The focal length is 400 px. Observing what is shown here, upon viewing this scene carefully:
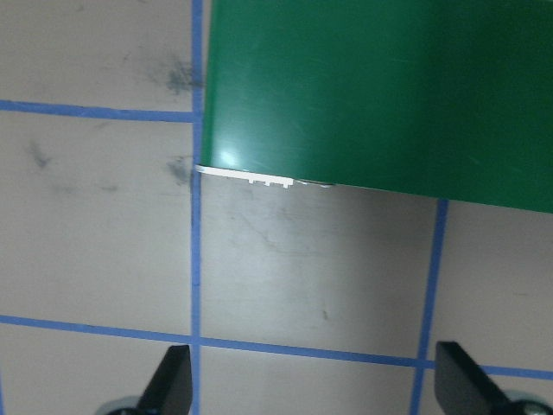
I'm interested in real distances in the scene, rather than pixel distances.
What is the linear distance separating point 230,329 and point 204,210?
13.3 cm

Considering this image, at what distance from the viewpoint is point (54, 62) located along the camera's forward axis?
1.281 feet

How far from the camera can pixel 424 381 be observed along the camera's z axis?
42.2 cm

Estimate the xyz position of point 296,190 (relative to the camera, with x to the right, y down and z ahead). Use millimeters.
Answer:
(16, -16, 394)

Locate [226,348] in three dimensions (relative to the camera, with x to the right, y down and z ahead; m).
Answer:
(-0.058, 0.155, 0.435)

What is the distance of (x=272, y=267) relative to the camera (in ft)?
1.352

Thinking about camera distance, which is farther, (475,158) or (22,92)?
(22,92)

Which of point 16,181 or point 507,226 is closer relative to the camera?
point 507,226

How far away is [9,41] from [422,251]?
17.97 inches

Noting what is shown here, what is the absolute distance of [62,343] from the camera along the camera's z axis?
452mm

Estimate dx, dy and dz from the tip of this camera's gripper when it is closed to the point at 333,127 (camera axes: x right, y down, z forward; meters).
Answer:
(0.029, -0.120, 0.150)

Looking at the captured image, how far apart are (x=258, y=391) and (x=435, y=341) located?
0.647ft

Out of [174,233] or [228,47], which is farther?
[174,233]

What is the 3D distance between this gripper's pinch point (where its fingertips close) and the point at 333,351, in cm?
28.4

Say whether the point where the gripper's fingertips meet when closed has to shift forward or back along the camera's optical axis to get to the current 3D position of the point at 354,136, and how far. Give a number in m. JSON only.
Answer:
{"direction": "forward", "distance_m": 0.149}

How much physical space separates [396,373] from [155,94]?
0.378m

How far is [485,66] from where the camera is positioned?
29.5 centimetres

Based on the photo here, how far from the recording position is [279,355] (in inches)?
16.98

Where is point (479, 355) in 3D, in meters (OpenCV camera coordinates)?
(0.205, 0.154, 0.411)

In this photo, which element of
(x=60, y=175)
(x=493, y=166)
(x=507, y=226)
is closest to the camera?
(x=493, y=166)

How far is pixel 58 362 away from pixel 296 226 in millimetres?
320

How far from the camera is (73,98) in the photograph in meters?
0.396

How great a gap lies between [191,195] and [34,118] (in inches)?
6.95

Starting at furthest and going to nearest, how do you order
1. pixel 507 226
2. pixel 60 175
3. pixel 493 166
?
pixel 60 175, pixel 507 226, pixel 493 166

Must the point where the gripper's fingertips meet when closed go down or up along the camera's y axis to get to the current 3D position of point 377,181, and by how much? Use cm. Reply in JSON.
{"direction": "up", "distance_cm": 7.9}

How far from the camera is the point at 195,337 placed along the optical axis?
1.430 feet

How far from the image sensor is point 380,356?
16.57 inches
